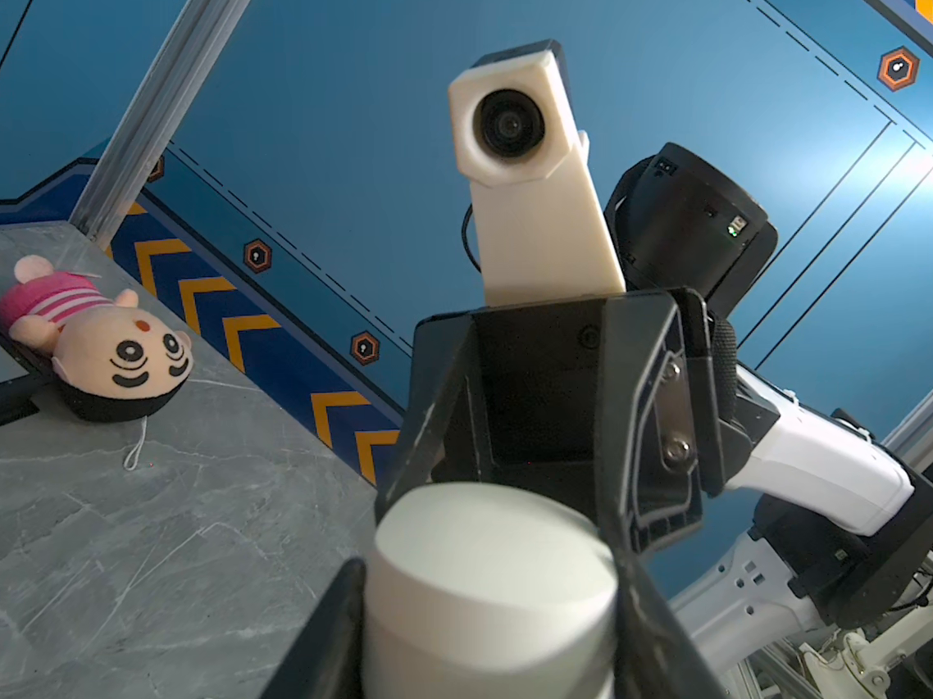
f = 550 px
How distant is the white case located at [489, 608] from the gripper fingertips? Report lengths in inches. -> 0.5 in.
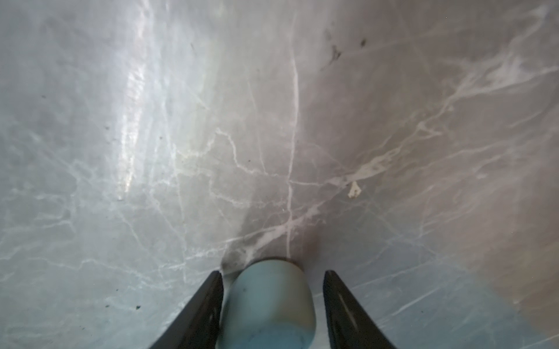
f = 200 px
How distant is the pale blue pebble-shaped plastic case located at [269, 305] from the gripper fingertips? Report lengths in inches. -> 0.6 in.
